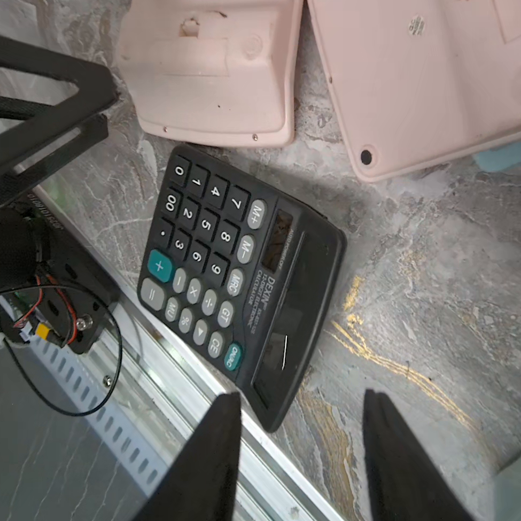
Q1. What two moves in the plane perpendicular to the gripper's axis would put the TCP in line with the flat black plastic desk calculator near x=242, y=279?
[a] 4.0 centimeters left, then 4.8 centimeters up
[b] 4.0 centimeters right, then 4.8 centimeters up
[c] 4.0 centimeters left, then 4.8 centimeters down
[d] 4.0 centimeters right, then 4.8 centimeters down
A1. [c]

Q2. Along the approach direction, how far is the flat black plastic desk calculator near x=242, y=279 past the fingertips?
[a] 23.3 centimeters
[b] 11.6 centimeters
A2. [b]

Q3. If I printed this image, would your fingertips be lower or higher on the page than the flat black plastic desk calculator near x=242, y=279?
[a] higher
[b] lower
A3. [b]

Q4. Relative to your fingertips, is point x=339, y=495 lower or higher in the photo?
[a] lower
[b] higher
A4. [a]

